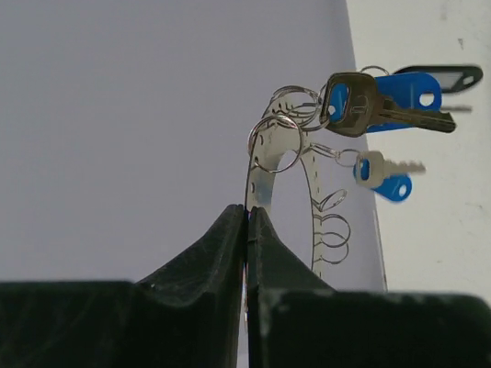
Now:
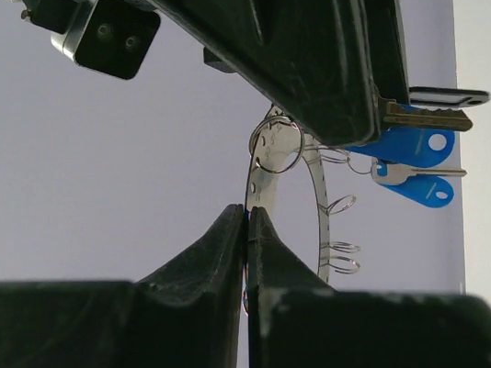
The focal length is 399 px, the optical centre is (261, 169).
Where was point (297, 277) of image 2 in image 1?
on the gripper
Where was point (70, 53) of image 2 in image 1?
moved
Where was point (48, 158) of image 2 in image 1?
out of view
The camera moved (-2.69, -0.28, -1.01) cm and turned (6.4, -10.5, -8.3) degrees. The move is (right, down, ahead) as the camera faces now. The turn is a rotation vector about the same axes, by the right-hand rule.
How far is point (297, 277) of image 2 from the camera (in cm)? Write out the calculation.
In image 1: it moves with the camera, so can't triangulate
Estimated depth ≈ 8.2 cm
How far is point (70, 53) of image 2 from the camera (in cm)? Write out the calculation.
In image 1: it moved, so can't triangulate
Estimated depth ≈ 18.9 cm
